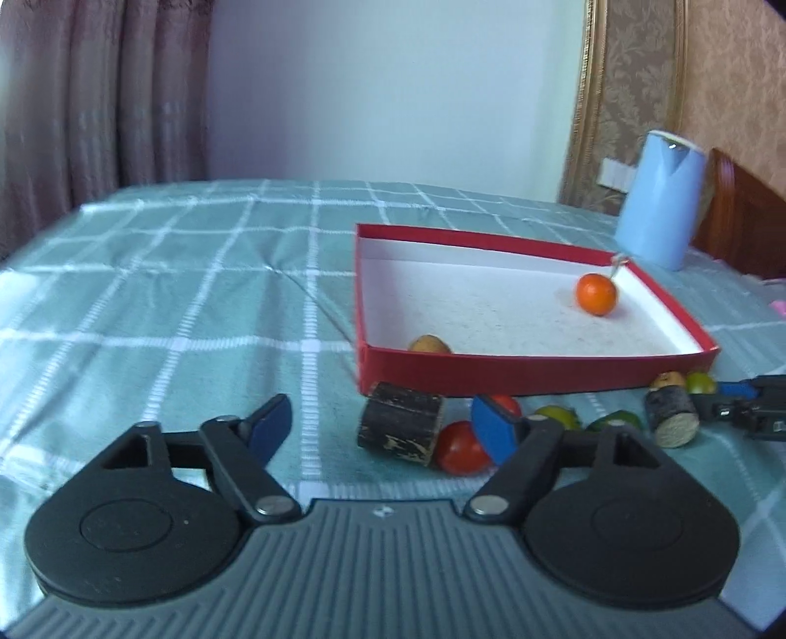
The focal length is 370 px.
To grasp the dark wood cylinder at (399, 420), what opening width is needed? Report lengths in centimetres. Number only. 3.4
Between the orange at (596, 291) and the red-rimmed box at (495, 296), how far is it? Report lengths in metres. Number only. 0.099
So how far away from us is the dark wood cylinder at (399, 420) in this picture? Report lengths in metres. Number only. 0.151
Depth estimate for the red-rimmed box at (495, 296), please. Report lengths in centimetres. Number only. 31.1
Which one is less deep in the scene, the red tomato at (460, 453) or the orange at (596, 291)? red tomato
